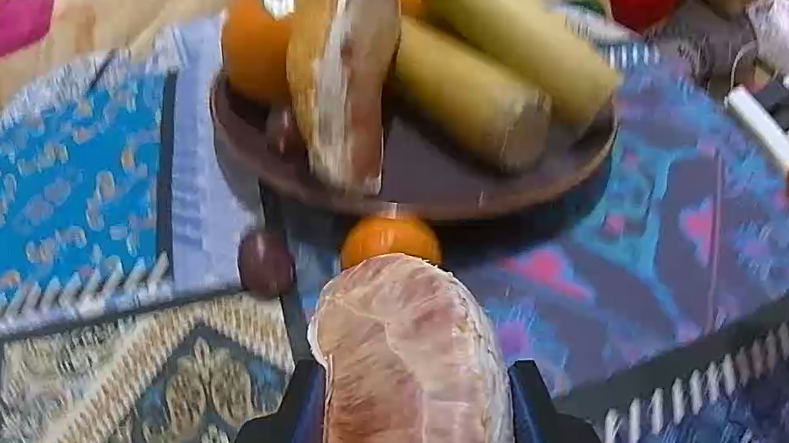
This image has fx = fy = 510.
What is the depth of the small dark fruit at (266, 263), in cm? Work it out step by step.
Real size ~ 2.3 cm
Opposite edges: (266, 230), (266, 296)
Size in pixels = 296 - 230 = 66 px
Depth = focal length * real size / size in pixels = 510 * 2.3 / 66 = 17.8 cm
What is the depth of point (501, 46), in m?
0.207
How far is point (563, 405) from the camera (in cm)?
15.5
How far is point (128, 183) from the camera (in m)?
0.204
